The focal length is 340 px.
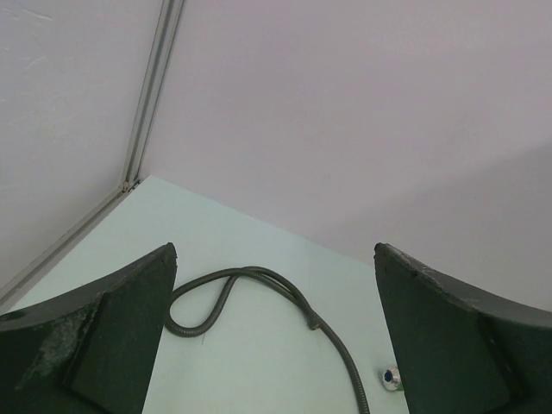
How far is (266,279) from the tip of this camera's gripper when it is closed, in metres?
0.522

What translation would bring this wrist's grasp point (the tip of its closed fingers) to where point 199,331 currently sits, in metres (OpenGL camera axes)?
(-0.116, -0.163, -0.349)

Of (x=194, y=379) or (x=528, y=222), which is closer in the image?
(x=194, y=379)

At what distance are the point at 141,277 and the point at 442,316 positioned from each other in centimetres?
9.1

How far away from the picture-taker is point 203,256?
0.650 m

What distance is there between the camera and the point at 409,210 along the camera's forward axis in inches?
31.72

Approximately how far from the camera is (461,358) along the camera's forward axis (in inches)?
3.12

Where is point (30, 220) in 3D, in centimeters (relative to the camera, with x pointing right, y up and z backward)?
(-36.1, -1.6, -48.4)

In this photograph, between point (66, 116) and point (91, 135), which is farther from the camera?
point (91, 135)

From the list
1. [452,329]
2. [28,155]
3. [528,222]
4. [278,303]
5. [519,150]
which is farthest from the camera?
[528,222]

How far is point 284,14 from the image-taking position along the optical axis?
0.626 m

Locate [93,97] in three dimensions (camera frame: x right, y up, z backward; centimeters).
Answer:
(-28.7, 17.3, -51.7)

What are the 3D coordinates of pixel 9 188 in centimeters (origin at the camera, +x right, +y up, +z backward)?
(-33.4, 2.6, -41.4)

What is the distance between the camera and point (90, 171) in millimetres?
606

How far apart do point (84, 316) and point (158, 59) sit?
2.275ft

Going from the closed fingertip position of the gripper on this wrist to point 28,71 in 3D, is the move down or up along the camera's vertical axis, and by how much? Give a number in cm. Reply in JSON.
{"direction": "up", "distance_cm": 16.9}

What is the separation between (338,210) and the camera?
81.8 cm

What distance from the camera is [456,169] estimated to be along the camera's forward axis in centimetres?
74.7

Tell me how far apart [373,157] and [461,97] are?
0.208m

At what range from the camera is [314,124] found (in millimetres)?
722

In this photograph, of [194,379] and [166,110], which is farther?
[166,110]

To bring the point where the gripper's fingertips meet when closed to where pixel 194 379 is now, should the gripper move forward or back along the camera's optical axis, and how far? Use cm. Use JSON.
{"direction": "forward", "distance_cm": 29.6}

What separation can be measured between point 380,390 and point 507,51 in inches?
25.94

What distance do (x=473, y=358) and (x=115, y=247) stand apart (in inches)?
23.52

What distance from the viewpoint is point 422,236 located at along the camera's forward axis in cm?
83.8

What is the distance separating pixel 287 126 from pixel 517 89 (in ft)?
1.513

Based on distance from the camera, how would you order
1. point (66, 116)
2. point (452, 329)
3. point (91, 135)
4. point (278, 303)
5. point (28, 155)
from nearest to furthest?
1. point (452, 329)
2. point (28, 155)
3. point (66, 116)
4. point (91, 135)
5. point (278, 303)
